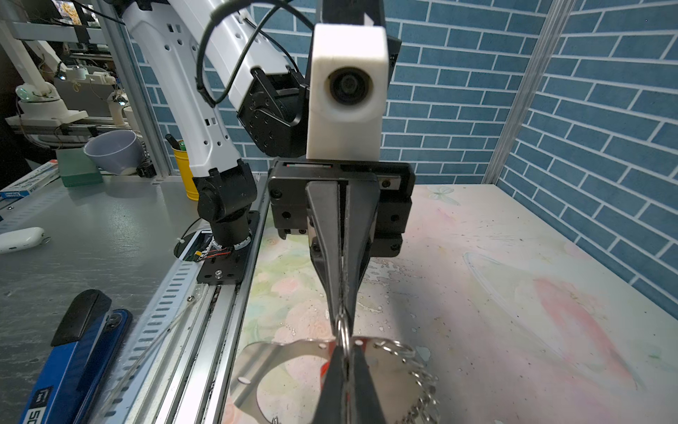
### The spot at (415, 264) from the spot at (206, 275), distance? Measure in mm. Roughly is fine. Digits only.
374

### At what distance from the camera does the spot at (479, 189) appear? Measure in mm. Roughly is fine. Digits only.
751

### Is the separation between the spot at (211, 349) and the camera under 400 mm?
Yes.

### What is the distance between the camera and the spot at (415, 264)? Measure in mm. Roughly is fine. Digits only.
461

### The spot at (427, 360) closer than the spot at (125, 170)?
Yes.

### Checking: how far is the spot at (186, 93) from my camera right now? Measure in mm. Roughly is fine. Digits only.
324

